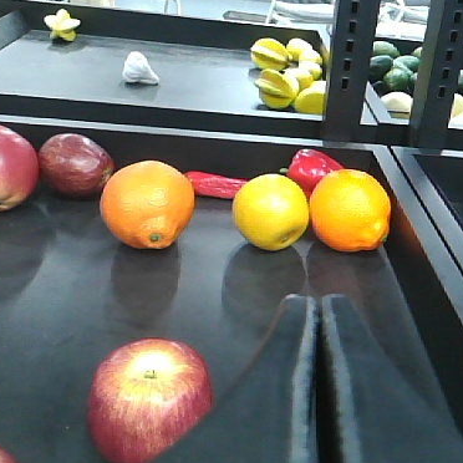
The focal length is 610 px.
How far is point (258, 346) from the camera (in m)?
0.54
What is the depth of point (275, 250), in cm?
68.3
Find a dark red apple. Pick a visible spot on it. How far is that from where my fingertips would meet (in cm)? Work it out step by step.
Where the fingertips would meet: at (319, 342), depth ≈ 12.0 cm
Dark red apple: at (77, 167), depth ≈ 71.6 cm
Forward = object depth − fingertip depth = 71.6 − 12.0 = 59.6 cm
Right of the fingertips ≈ -27.9 cm
Down from the fingertips ≈ -5.5 cm
Straight-line distance = √(forward² + right² + down²) = √(59.6² + (-27.9)² + (-5.5)²) = 66.0 cm
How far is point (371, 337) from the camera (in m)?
0.10
